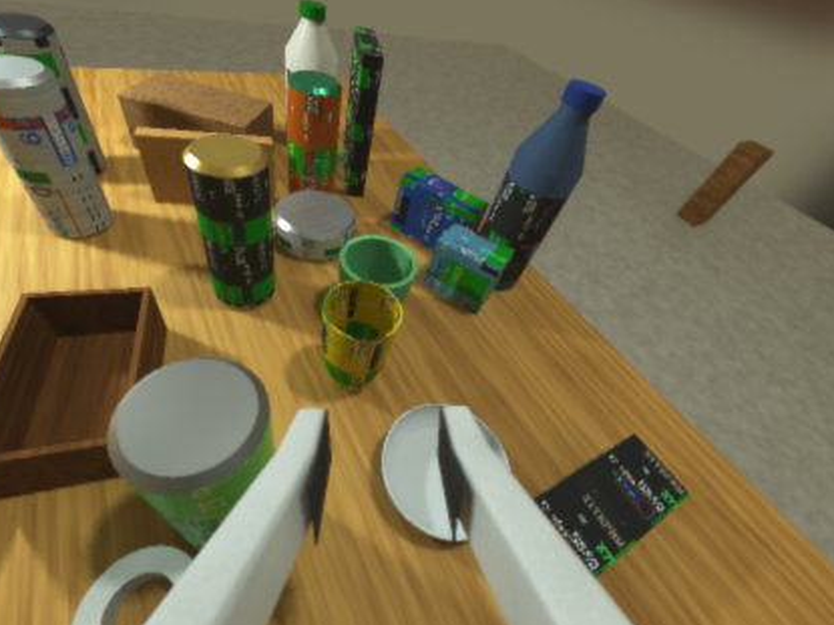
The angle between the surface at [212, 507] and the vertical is 0 deg.
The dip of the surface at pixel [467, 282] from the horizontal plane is 90 deg.
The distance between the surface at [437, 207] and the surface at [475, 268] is 9 cm.
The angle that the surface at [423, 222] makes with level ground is 90 deg.
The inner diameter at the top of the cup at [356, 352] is 5 cm.
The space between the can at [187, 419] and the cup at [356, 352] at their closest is 7 cm.
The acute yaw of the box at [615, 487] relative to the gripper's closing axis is 27 deg.
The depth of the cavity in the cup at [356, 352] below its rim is 7 cm.
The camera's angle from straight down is 44 deg.
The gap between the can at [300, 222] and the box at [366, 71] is 6 cm.
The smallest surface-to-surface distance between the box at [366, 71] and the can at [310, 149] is 2 cm.
